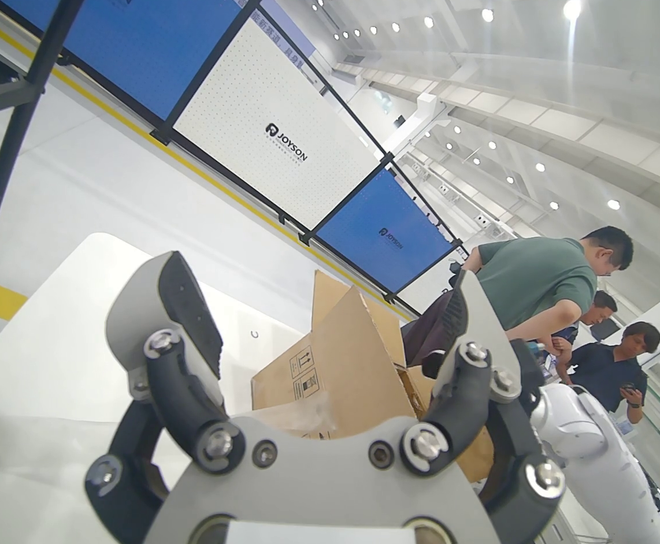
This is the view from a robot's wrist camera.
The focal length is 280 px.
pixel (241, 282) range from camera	1.65 m
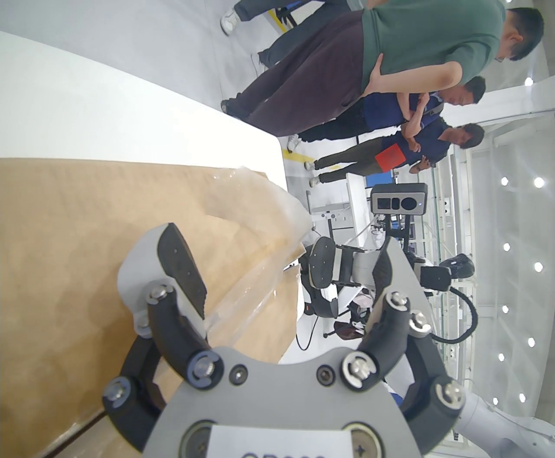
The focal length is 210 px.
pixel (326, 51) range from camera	0.83 m
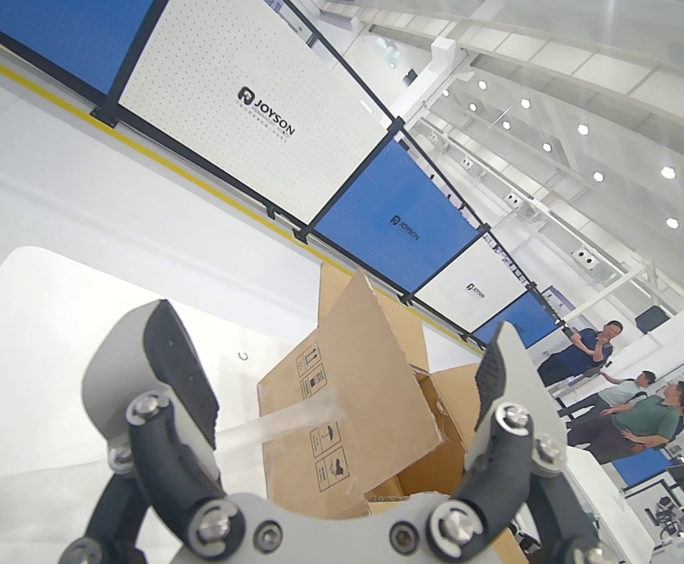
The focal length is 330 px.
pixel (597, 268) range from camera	5.68 m
